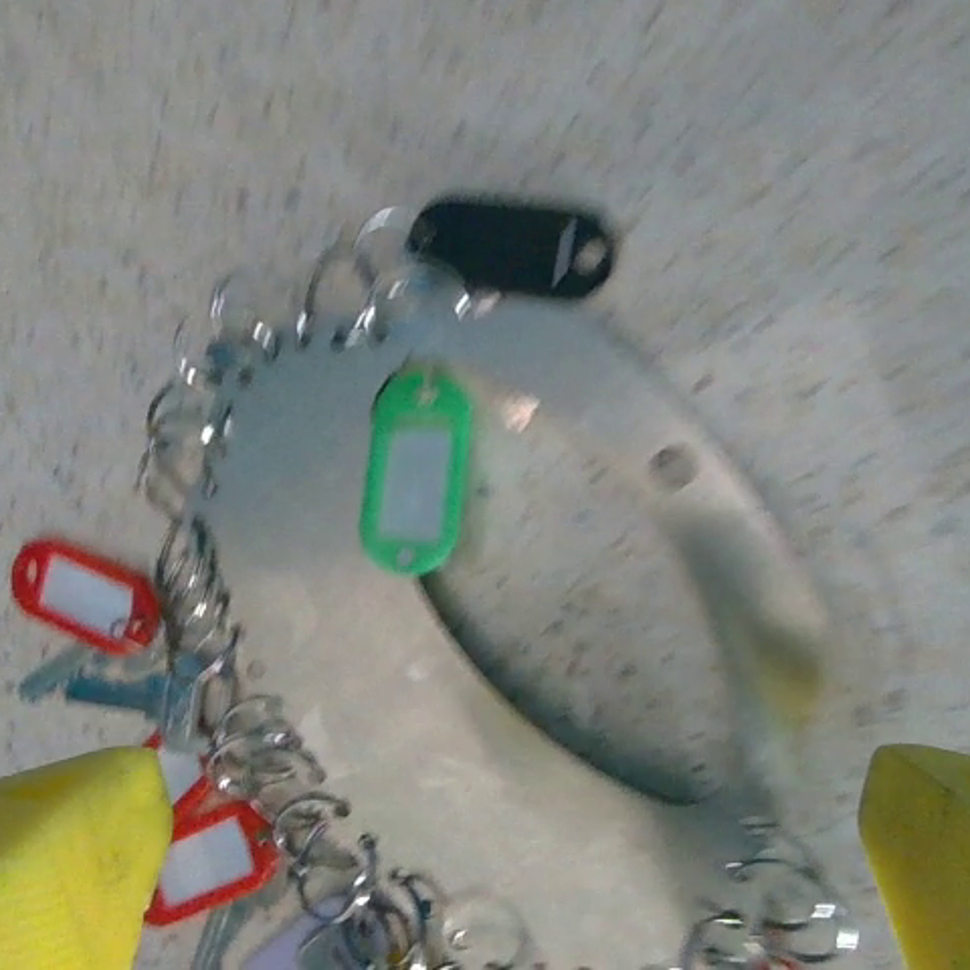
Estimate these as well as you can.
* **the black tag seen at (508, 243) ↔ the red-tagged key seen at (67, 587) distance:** 148 mm
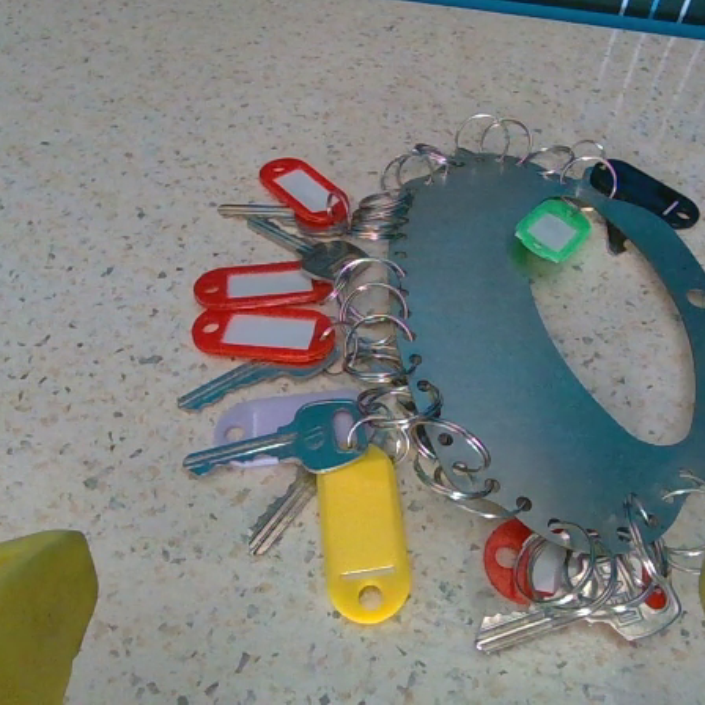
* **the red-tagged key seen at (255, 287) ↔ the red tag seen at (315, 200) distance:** 51 mm
